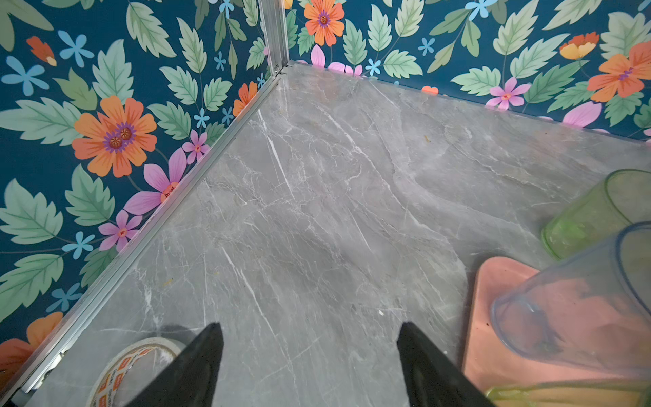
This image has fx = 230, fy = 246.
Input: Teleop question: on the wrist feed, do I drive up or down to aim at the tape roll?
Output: down
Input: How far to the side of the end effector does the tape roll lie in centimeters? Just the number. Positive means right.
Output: -18.9
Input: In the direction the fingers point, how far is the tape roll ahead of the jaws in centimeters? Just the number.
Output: 6.5
